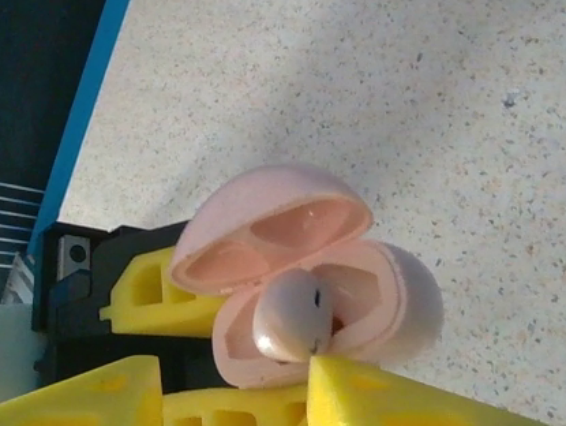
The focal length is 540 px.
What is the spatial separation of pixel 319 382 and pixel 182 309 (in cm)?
5.4

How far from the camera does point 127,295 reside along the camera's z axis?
0.448 ft

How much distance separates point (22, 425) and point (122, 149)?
511mm

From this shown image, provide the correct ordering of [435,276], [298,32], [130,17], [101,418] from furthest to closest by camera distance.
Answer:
[130,17] > [298,32] > [435,276] > [101,418]

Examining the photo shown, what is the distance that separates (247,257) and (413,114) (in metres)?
0.244

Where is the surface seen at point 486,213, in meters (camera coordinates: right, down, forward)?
(0.106, 0.000, 0.293)

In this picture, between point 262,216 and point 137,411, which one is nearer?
point 137,411

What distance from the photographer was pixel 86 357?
0.483 ft

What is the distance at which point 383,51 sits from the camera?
1.149 ft

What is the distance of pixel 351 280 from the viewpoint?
102mm

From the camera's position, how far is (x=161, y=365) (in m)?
0.157

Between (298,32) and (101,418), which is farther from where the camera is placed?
(298,32)

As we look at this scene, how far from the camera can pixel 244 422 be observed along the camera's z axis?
0.119m

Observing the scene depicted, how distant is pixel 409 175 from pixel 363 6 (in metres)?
0.128

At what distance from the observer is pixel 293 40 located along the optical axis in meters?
0.405

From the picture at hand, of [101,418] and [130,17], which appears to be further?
[130,17]

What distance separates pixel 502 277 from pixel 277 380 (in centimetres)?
20.7

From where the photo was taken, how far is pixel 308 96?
0.387m

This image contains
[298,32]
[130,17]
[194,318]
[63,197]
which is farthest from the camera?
[63,197]

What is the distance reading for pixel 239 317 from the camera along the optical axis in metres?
0.116

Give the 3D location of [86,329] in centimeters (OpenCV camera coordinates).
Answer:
(-5.2, 3.1, 13.9)

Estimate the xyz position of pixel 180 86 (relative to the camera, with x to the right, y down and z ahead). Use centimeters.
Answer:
(-9.8, -12.0, 49.6)

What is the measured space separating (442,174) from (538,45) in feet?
0.268
